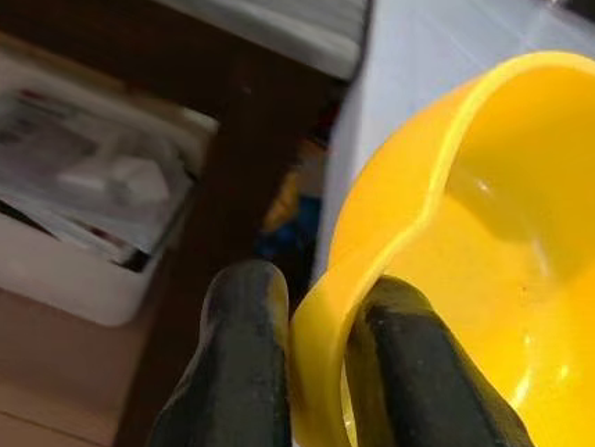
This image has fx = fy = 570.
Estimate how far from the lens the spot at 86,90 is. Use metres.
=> Roughly 0.890 metres
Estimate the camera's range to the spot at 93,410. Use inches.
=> Roughly 33.7 inches
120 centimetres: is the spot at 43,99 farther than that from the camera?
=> No
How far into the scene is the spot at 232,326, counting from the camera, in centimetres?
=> Roughly 7.3 centimetres
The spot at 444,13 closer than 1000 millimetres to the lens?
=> Yes
